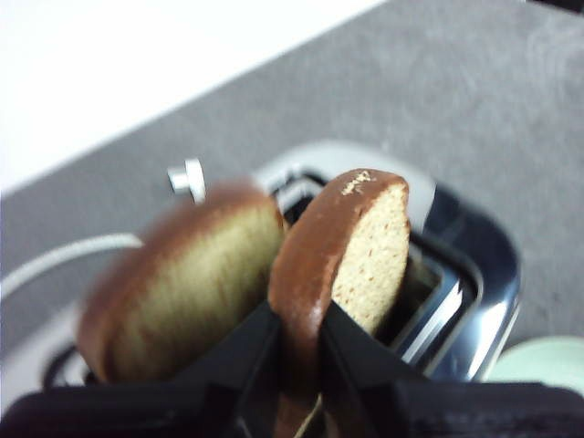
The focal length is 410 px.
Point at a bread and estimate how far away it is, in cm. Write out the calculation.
Position in the image: (177, 294)
Edges: (93, 370), (275, 204)
Size in pixels = sqrt((275 - 93)^2 + (370 - 204)^2) = 246 px
True size ≈ 10.1 cm
Depth = focal length * true size / size in pixels = 410 * 10.1 / 246 = 16.8 cm
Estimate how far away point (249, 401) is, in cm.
8.1
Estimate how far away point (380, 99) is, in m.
0.619
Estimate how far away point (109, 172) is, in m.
0.524
